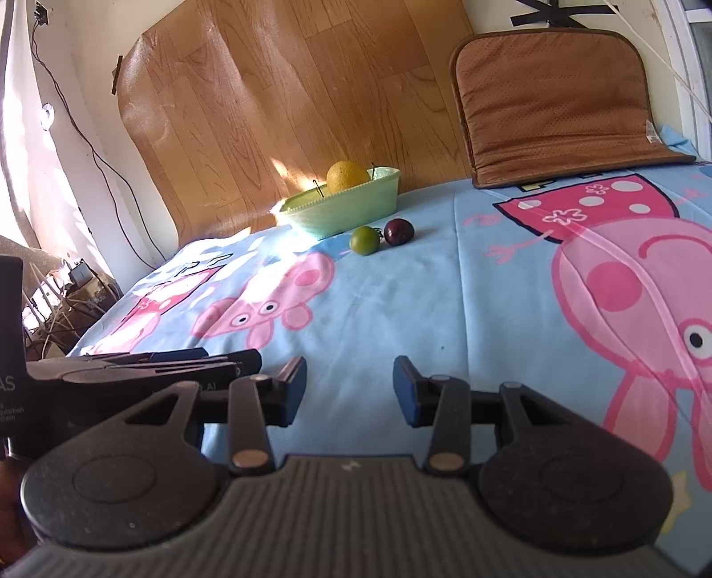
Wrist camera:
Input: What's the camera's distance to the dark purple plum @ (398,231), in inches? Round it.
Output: Roughly 13 in.
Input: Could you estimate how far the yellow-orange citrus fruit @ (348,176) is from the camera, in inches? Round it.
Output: Roughly 17 in.
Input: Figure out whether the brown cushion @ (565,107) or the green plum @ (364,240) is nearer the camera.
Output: the green plum
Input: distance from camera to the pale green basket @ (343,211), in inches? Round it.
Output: It's about 17 in away.
